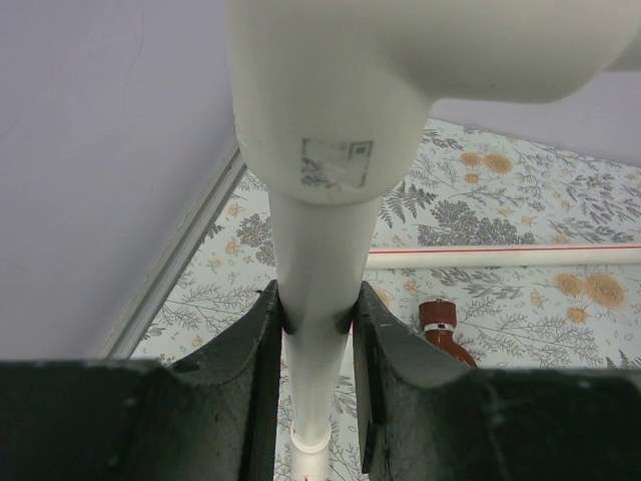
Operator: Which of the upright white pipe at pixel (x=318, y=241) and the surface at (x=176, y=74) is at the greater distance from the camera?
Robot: The surface at (x=176, y=74) is deeper.
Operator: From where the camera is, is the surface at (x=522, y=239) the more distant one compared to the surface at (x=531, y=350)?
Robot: yes
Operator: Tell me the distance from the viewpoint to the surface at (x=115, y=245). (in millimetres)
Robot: The depth is 427 mm.
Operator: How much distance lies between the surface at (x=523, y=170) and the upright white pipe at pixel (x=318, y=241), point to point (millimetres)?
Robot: They're about 560 mm apart.
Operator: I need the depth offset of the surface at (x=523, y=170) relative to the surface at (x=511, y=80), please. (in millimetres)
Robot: It's 506 mm farther away.
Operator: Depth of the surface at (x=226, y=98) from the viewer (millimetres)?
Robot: 585 mm, roughly.
